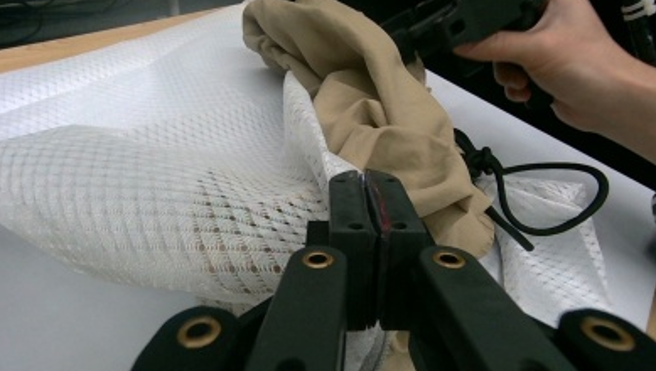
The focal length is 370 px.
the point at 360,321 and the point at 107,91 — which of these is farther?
the point at 107,91

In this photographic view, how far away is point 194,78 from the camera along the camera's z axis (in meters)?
0.347

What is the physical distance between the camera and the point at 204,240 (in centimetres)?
13.5

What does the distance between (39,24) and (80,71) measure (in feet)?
5.174

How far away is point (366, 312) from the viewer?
8.1 centimetres

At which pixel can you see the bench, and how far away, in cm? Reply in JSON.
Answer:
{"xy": [19, 314], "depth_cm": 19.0}

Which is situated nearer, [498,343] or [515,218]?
[498,343]

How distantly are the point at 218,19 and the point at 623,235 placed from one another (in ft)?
1.538

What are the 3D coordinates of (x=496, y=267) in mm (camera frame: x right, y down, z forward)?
(123, 59, 267)

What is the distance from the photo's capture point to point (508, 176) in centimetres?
33.8

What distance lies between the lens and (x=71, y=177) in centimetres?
15.1

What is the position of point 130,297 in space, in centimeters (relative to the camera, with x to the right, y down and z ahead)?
(-11.2, 6.4, 20.6)

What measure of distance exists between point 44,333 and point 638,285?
0.395 m

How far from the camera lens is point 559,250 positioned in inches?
11.39

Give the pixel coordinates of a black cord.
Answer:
(550, 199)

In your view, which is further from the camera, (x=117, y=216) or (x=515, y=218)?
(x=515, y=218)

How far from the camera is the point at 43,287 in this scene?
0.201 meters

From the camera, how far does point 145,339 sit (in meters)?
0.194

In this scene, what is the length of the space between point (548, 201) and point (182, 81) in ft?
1.125
